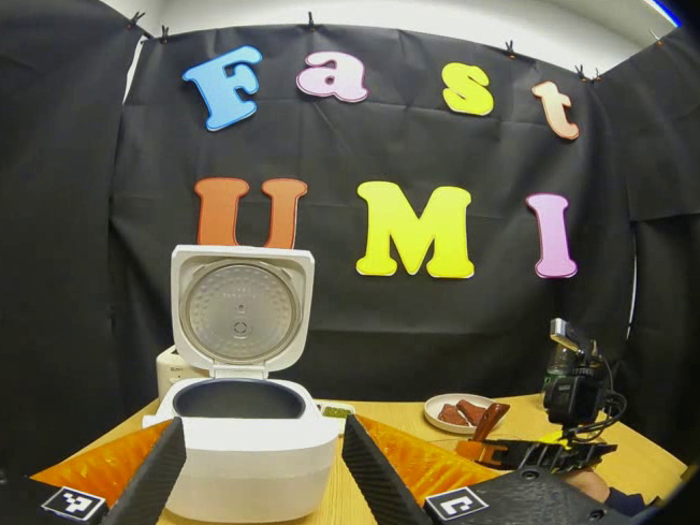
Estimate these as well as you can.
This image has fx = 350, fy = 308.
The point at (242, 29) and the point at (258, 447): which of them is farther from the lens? The point at (242, 29)
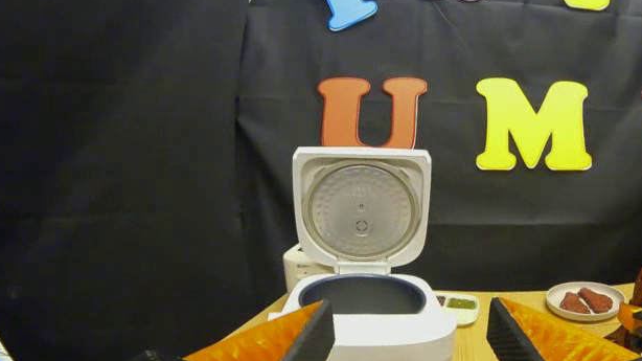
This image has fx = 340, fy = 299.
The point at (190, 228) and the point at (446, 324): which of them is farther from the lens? The point at (190, 228)
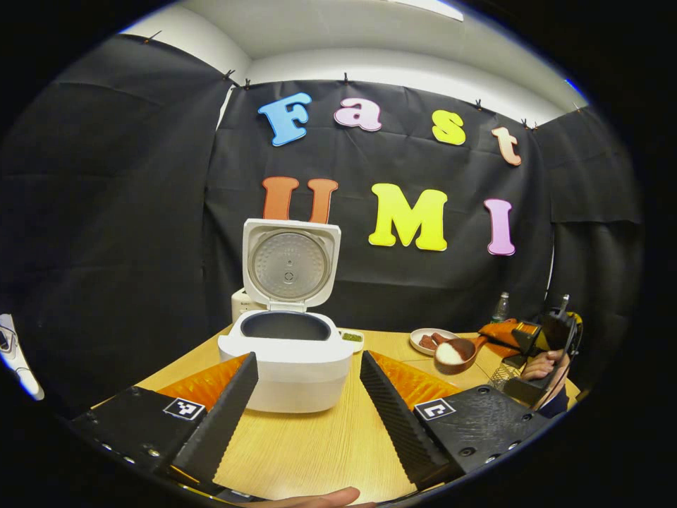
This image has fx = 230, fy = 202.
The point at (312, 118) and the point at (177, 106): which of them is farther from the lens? The point at (312, 118)
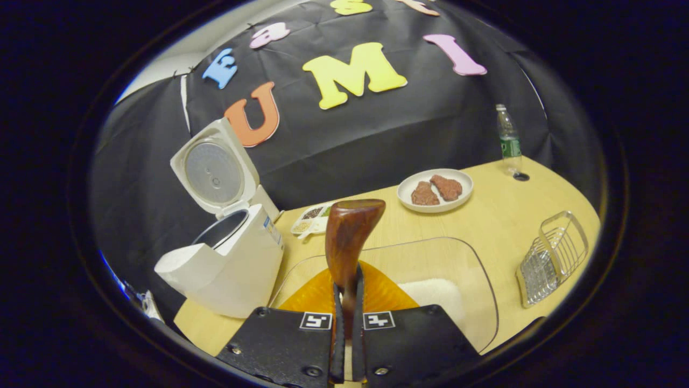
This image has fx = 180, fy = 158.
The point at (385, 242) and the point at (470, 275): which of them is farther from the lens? The point at (385, 242)
